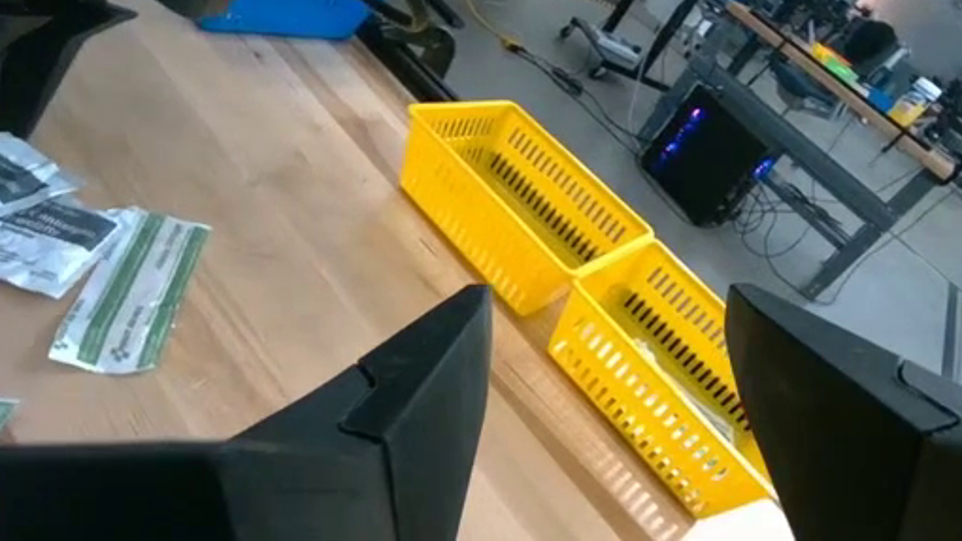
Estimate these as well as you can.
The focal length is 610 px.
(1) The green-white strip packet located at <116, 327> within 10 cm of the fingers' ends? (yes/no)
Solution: No
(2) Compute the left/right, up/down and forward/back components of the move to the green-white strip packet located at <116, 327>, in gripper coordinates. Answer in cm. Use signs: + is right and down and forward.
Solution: (-18.8, 7.6, 11.2)
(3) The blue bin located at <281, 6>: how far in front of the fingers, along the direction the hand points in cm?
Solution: 37.8
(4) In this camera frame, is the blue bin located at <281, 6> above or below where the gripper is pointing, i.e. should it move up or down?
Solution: up
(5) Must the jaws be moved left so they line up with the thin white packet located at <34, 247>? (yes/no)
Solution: Yes
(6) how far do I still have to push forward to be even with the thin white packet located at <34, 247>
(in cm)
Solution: 12.7
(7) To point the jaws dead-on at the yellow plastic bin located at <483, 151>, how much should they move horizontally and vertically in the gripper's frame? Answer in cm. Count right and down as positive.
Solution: (-7.0, 7.3)
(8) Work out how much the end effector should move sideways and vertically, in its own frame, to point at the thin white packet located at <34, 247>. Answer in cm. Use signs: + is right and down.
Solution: (-22.4, 4.8)
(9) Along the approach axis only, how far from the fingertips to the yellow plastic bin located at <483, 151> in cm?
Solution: 35.6
